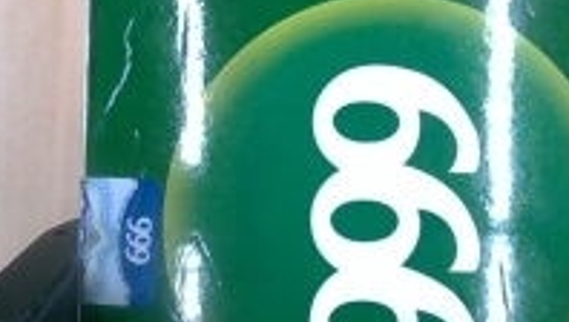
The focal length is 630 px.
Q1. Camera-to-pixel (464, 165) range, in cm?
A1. 7.7 cm

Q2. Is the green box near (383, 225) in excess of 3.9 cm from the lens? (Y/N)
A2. Y

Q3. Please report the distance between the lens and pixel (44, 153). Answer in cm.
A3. 30.0 cm

